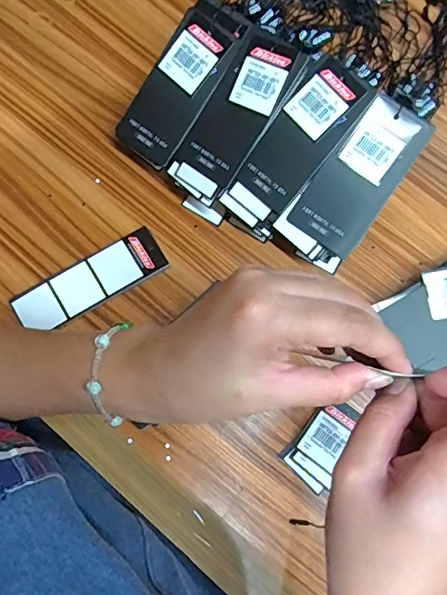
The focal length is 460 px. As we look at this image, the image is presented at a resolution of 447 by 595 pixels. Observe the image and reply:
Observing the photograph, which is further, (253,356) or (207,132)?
(207,132)

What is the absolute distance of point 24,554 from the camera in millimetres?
197

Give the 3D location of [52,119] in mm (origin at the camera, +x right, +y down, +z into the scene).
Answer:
(-147, -153, 396)

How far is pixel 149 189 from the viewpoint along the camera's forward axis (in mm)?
388

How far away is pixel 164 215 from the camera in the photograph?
38.2 centimetres

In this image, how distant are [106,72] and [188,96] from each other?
0.366 ft

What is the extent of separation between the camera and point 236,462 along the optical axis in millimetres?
341

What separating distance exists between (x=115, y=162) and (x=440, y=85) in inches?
11.55

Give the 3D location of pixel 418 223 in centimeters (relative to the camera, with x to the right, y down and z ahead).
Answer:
(16.1, -6.1, 38.3)

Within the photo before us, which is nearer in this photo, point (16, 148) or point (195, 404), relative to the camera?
point (195, 404)

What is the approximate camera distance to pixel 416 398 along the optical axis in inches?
8.15

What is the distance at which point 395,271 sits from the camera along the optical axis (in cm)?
37.6

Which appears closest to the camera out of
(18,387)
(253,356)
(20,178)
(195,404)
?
(253,356)

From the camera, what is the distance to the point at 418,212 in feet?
1.260

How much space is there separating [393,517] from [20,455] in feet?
0.569

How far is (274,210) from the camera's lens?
349 mm

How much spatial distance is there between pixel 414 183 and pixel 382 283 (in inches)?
3.61

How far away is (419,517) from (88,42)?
44.4 centimetres

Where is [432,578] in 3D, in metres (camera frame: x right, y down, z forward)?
(0.079, 0.106, 0.175)

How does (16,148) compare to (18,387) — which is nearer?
(18,387)

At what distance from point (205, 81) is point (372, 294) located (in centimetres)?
21.0

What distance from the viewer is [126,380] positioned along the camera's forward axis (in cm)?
22.5

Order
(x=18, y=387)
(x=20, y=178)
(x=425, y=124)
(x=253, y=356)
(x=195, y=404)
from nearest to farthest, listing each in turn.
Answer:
(x=253, y=356) < (x=195, y=404) < (x=18, y=387) < (x=425, y=124) < (x=20, y=178)
